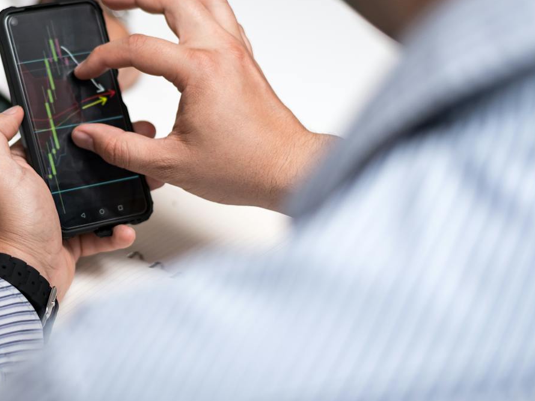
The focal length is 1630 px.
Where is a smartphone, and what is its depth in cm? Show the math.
Position in the image: (70, 107)
Edges: (35, 6), (106, 232)
Apparent size = √((106 − 35)² + (232 − 6)²) = 237 px
True size ≈ 15.7 cm
Depth = focal length × true size / apparent size = 1630 × 15.7 / 237 = 108.0 cm
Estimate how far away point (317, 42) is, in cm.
140.9
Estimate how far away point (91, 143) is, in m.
1.066
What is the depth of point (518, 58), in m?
0.664
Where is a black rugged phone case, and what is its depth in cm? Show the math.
Position in the image: (27, 121)
Edges: (15, 8), (110, 232)
Apparent size = √((110 − 15)² + (232 − 8)²) = 243 px
True size ≈ 16.1 cm
Depth = focal length × true size / apparent size = 1630 × 16.1 / 243 = 108.0 cm
